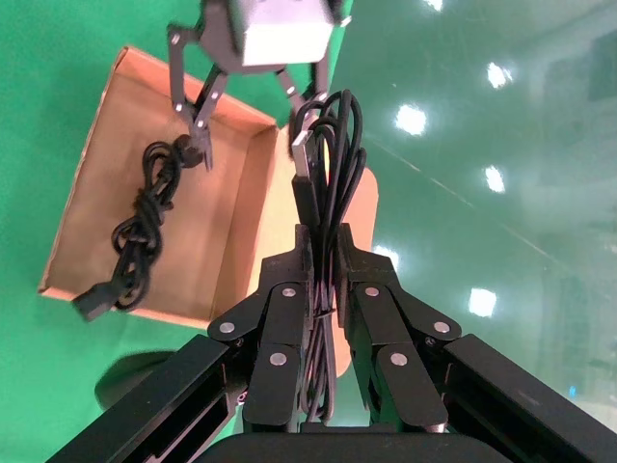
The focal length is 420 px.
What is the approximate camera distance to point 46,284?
363 millimetres

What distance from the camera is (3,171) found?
0.35 metres

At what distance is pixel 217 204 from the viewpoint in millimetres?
476

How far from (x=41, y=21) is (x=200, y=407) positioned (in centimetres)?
43.7

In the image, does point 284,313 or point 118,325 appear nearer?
point 284,313

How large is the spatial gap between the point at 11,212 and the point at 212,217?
0.620ft

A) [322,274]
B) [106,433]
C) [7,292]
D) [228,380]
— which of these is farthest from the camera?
[7,292]

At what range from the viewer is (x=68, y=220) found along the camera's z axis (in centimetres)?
37.9

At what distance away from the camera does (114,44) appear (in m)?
0.42

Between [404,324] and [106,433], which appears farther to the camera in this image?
[404,324]

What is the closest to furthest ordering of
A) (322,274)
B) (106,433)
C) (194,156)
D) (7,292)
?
1. (106,433)
2. (322,274)
3. (7,292)
4. (194,156)

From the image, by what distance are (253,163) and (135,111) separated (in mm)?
136

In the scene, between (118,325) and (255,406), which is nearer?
(255,406)

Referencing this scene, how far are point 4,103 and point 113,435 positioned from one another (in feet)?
1.30

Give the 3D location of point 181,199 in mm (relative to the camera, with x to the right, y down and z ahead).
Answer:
(-137, -35, 450)

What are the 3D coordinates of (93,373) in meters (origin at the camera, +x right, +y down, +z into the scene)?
(-0.201, 0.133, 0.383)

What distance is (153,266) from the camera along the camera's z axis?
42.4 centimetres

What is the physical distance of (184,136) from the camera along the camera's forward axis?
0.44 m

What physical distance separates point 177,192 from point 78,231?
0.347 ft

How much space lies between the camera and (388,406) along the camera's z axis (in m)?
0.08

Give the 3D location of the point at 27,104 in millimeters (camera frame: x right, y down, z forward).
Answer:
(-252, -114, 369)

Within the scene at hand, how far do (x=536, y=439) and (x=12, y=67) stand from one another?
1.501ft

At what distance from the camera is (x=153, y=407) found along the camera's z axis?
0.255 ft
